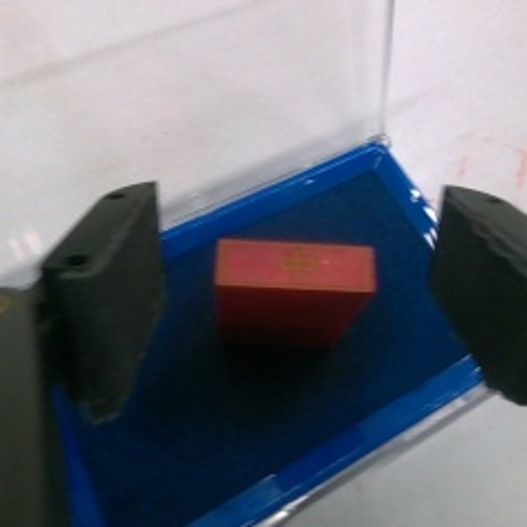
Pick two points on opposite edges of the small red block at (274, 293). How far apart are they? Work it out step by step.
Actual size ≈ 3.3 cm
Edges: (216, 293), (374, 293)
Size in the image = 374 - 216 = 158 px
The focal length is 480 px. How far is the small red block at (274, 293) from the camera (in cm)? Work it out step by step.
Depth = focal length × actual size / size in the image = 480 × 3.3 / 158 = 10.0 cm
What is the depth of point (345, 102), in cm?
19.2
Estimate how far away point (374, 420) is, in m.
0.125
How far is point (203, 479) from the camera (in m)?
0.117
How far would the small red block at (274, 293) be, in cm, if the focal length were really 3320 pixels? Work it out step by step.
Depth = focal length × actual size / size in the image = 3320 × 3.3 / 158 = 69.3 cm
